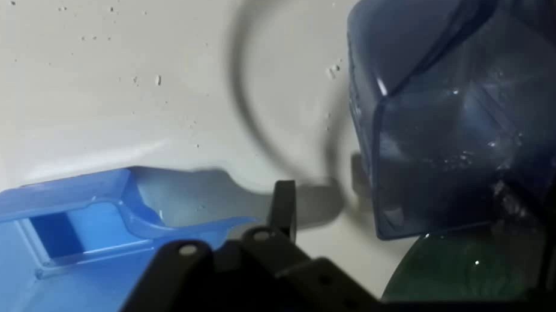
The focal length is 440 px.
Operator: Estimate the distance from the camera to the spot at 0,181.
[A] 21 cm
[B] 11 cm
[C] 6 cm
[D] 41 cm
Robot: A
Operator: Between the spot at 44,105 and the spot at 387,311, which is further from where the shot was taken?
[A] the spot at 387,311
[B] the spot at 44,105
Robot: B
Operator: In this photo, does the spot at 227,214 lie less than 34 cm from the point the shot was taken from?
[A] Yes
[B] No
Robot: A
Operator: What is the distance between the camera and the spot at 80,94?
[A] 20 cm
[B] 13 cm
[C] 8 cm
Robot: A
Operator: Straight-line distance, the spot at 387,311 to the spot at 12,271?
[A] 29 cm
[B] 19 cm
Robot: B
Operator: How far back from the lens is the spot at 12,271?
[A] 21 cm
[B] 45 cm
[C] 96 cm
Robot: A
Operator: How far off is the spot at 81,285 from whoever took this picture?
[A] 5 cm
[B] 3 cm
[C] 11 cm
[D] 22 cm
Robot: D
